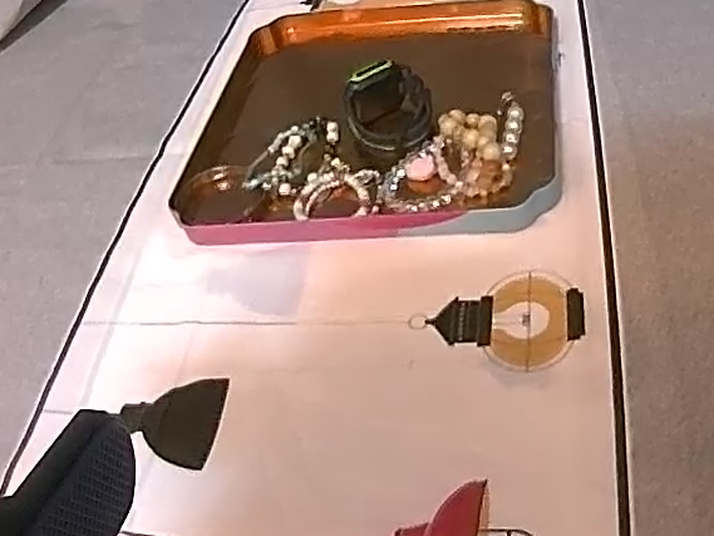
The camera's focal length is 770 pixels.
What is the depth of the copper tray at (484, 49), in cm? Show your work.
Physical span ≈ 25.5 cm
Opposite edges: (204, 128), (555, 112)
Span in the image = √((555 − 204)² + (128 − 112)²) = 351 px
Depth = focal length × physical span ÷ span in the image = 770 × 25.5 ÷ 351 = 55.9 cm
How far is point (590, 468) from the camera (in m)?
0.326
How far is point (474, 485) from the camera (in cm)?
33.0
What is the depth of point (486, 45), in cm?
60.4
